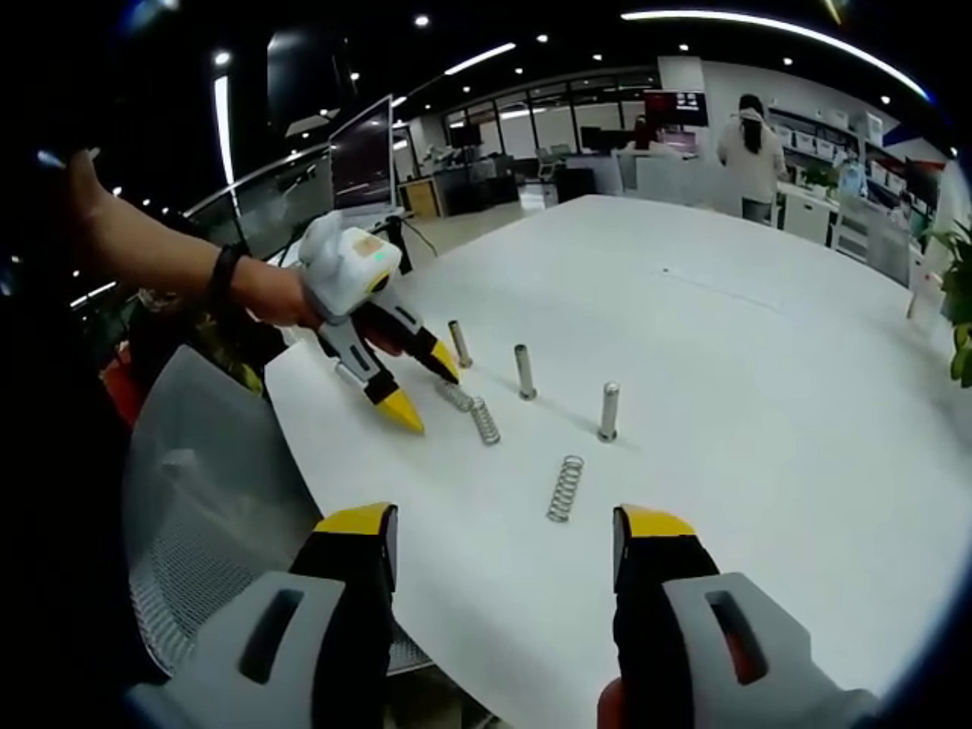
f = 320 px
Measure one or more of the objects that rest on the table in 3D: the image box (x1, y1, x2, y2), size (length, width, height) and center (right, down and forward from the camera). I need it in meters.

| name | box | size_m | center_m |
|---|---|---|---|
| metal bolt | [597, 381, 620, 443] | [0.014, 0.009, 0.058] | [0.095, 0.042, 0.238] |
| metal bolt | [515, 345, 536, 401] | [0.013, 0.007, 0.057] | [0.037, 0.012, 0.297] |

